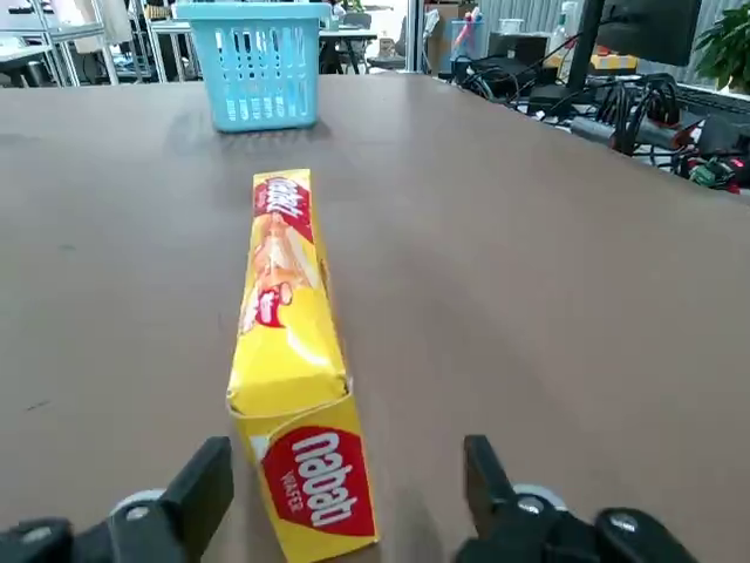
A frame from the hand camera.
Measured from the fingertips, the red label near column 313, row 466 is 2.0 centimeters away.
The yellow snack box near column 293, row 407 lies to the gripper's left.
